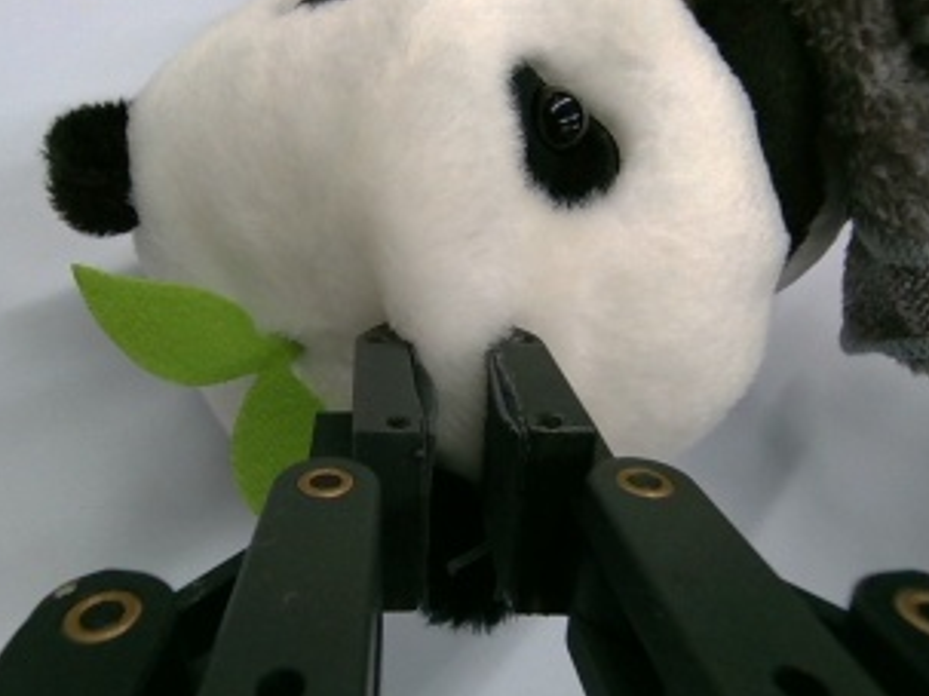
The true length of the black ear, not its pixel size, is 2.6cm.
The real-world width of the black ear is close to 1.5cm.
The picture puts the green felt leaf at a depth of 12.5cm.
